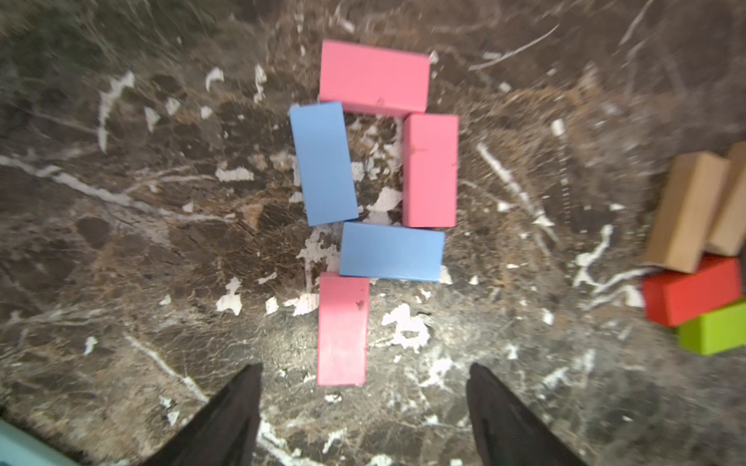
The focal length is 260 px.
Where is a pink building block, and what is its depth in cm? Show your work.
Pixel: (343, 292)
Edges: (340, 385), (345, 277)
Span in pixels = sqrt((345 - 340)**2 + (385 - 277)**2) = 108 px
Physical span ~ 6.0 cm
Depth = focal length * physical span / span in pixels = 260 * 6.0 / 108 = 14.4 cm
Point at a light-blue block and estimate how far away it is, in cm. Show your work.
Pixel: (317, 122)
Edges: (299, 167), (349, 159)
Span in pixels = sqrt((349 - 299)**2 + (167 - 159)**2) = 51 px
Physical span ~ 2.8 cm
Depth = focal length * physical span / span in pixels = 260 * 2.8 / 51 = 14.3 cm
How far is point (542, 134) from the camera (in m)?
0.17
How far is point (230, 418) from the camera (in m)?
0.07
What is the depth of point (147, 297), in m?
0.15
